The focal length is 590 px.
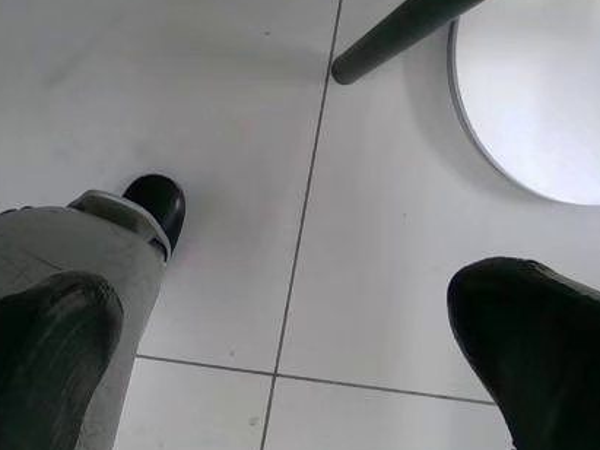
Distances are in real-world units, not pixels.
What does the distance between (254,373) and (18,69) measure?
383mm

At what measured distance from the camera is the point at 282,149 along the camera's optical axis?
0.593 meters

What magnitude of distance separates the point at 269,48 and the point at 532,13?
9.79 inches

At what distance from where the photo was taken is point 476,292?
0.323ft

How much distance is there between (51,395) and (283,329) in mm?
549

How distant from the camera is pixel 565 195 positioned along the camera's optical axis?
613mm

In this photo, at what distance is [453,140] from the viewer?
617mm

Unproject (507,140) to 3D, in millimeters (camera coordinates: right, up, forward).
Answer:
(200, 81, 598)

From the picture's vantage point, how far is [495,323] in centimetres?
9.4

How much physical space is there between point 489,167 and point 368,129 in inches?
5.15

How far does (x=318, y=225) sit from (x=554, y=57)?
27.2 cm

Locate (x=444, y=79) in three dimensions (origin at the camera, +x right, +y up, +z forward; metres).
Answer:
(0.143, 0.145, 0.609)

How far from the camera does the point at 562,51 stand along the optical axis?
0.587 m

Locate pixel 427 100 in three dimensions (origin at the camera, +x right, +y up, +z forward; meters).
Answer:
(0.125, 0.125, 0.608)

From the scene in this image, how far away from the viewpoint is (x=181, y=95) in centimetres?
57.1

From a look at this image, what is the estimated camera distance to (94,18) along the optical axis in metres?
0.551

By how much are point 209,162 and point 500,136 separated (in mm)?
285

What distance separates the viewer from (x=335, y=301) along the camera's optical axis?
0.620 metres
